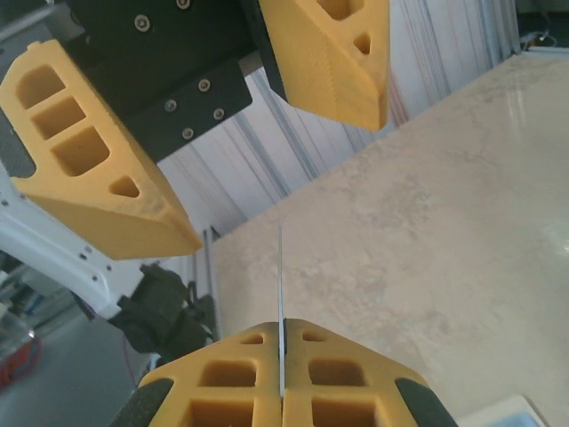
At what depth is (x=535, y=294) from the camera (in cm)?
33.5

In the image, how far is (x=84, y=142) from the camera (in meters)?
0.083

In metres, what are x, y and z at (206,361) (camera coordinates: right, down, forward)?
(-0.015, 0.030, 0.070)

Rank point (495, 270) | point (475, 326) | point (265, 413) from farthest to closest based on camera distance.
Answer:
point (495, 270), point (475, 326), point (265, 413)

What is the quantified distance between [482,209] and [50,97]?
47.3cm

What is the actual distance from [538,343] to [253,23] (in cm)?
34.5

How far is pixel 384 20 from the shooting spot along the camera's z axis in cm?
8.9

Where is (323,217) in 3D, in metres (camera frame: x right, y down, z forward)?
(0.069, 0.010, 0.596)

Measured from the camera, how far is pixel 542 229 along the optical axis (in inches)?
14.96

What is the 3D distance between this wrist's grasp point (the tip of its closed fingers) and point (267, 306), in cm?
42.1

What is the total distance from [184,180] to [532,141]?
595 mm

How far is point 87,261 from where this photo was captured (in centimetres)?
37.5

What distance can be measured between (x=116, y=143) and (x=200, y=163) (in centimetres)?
63.9

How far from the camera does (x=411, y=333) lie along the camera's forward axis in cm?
36.7

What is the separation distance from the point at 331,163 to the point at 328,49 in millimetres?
682

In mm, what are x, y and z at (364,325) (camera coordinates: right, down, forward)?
(94, 131, 402)

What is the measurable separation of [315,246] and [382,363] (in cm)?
48.2

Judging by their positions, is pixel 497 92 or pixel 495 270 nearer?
pixel 495 270

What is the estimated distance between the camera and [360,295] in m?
0.436

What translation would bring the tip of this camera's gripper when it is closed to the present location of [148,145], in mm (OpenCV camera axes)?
(-56, -61, 49)

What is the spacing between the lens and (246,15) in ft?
0.435

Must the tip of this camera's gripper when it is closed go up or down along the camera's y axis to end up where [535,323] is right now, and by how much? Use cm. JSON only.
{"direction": "down", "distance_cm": 6.8}

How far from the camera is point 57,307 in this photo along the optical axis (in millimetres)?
858

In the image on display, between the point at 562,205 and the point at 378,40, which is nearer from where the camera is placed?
the point at 378,40

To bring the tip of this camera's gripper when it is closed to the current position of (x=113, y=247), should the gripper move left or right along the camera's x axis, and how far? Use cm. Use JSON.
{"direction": "left", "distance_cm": 4.4}

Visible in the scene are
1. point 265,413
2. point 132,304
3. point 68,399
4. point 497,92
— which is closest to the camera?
point 265,413
